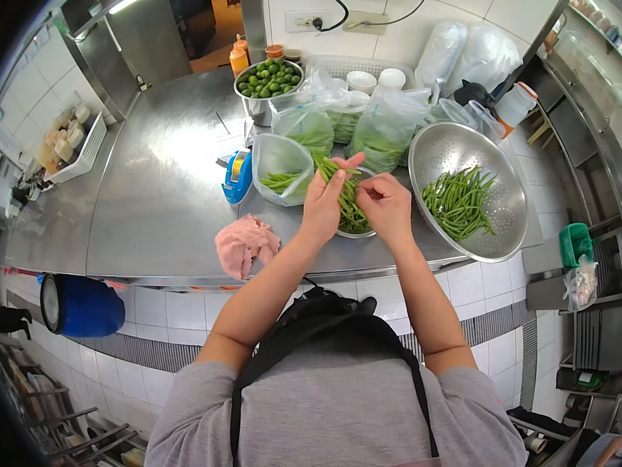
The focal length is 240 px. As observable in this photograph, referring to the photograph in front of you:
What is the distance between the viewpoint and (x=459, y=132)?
0.445 m

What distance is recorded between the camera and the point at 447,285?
1.343 meters

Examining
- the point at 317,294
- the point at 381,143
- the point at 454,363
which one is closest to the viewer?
the point at 454,363

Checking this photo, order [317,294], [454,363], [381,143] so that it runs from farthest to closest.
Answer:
[317,294], [381,143], [454,363]

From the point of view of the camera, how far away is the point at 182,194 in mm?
536

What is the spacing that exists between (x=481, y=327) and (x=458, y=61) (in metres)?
1.621

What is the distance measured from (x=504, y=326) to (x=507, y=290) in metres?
0.283

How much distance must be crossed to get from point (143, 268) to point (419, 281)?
663mm

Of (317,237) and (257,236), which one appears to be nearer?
(317,237)

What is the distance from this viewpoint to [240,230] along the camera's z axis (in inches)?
18.54

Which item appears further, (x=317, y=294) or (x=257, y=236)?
(x=317, y=294)

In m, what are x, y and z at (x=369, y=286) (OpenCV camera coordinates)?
(0.349, 0.325, 1.402)

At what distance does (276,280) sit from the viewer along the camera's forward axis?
12.70 inches

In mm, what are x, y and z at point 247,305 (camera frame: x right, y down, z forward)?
(-91, 101, 319)

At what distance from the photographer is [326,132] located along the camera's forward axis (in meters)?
0.457

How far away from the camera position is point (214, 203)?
523 mm

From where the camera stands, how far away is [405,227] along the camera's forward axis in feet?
1.031

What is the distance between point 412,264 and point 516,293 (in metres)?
1.756

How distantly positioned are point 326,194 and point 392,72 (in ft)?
1.747

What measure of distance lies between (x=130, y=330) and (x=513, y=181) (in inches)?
82.48

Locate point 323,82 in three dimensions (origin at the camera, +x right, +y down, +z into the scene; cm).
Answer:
(2.0, -33.3, 45.6)

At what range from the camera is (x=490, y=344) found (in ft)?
3.862

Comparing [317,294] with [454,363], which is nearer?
[454,363]
